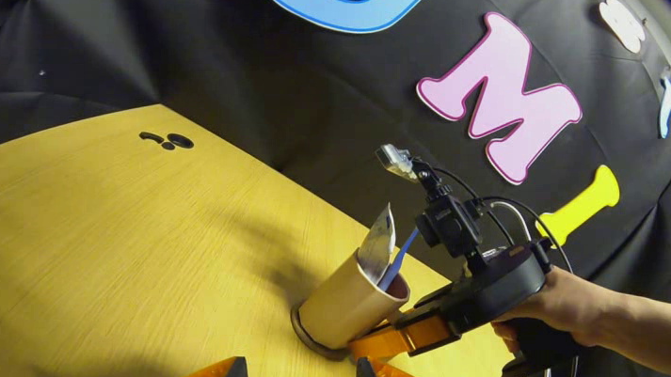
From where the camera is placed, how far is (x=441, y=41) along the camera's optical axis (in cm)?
49.0

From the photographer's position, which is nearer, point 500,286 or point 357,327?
point 500,286

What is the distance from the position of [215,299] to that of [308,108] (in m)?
0.441

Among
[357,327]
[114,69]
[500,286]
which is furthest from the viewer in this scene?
[114,69]

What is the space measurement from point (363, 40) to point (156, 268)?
0.517 meters

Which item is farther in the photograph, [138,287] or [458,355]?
[458,355]

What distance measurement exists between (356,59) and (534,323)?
526 millimetres

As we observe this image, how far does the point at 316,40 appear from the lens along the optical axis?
0.493 metres

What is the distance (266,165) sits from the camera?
2.129 ft

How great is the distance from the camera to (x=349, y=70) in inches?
20.57

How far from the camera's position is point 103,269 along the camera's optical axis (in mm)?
185

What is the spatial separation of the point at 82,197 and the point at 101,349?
7.10 inches

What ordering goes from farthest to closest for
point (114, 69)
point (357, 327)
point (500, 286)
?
point (114, 69) → point (357, 327) → point (500, 286)

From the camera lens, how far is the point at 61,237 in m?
0.174

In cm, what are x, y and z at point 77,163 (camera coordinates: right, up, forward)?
(-29.5, 4.9, 25.6)

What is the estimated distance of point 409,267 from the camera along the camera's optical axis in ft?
2.240

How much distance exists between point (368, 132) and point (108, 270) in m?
0.515

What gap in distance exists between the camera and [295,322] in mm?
282

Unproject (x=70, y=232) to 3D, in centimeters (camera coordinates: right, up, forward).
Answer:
(-23.0, -3.3, 18.5)

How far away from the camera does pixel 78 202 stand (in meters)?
0.218

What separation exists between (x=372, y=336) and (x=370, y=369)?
0.518 ft

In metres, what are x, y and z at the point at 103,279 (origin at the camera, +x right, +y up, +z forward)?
(-0.185, -0.075, 0.177)

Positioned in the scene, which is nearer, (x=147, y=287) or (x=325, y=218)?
(x=147, y=287)
